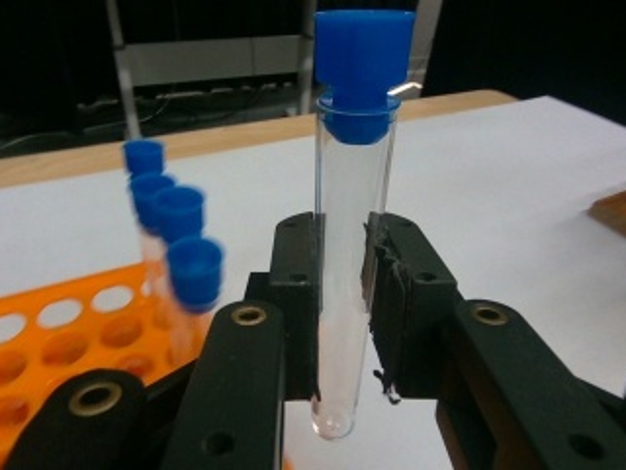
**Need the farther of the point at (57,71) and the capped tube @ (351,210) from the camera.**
the point at (57,71)

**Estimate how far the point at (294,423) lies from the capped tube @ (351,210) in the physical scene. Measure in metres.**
0.164 m

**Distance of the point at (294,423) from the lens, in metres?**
0.205 m

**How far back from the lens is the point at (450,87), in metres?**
1.497 m

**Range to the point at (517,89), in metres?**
1.258 m

